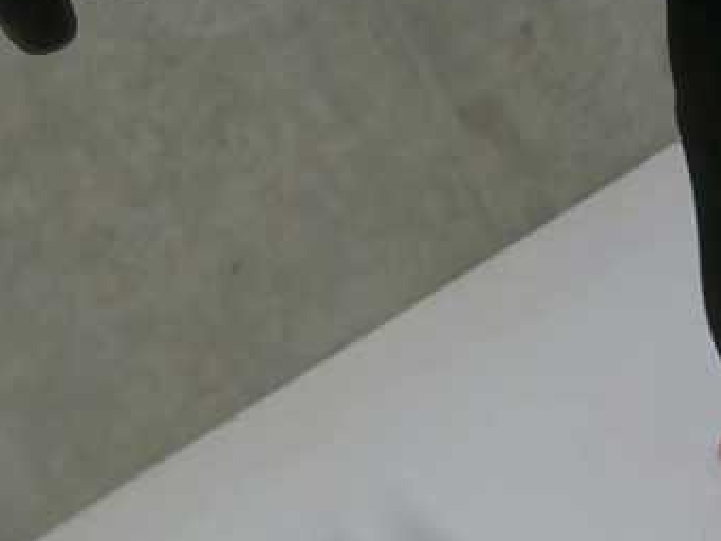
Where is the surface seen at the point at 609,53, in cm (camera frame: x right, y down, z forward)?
(21.5, -18.7, 70.8)

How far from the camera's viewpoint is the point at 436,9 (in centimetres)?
66.7

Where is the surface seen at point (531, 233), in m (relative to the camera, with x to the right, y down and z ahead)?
(0.143, -0.031, 0.693)

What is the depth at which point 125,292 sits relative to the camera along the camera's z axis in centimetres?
63.0

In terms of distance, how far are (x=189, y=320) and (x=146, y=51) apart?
0.673ft

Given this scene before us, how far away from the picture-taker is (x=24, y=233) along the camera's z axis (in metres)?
0.61

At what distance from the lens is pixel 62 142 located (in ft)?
1.99

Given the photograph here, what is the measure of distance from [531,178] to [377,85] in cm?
15.5

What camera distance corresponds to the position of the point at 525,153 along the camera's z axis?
698mm

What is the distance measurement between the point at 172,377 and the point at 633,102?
0.45 meters

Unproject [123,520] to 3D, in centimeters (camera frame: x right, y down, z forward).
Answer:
(-16.1, 17.1, 57.0)

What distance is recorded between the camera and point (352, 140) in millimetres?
660

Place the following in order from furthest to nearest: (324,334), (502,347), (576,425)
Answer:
(324,334) → (502,347) → (576,425)

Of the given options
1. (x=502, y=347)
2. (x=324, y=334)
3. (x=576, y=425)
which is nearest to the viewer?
(x=576, y=425)

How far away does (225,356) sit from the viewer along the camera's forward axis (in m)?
0.65

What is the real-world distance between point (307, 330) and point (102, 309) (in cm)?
15.8

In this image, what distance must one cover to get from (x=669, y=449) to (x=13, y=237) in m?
0.47

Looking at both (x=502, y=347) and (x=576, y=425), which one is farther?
(x=502, y=347)

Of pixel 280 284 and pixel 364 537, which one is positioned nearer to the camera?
pixel 364 537

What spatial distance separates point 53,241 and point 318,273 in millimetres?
200

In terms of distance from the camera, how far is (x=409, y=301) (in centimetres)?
68.3

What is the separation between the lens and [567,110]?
0.70 m
